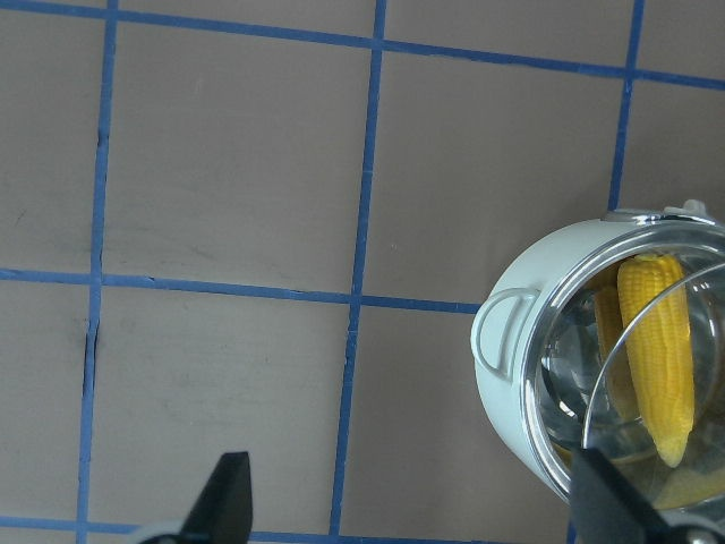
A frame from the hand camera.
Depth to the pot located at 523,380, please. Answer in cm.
37 centimeters from the camera.
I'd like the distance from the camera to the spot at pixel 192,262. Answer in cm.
Depth: 49 centimeters.
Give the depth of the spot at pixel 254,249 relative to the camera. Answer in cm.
49 centimeters.
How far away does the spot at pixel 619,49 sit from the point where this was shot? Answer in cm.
About 50 centimeters.
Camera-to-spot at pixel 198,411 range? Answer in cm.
The camera is 50 centimeters from the spot at pixel 198,411.
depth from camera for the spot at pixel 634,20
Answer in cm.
Looks like 50 centimeters.
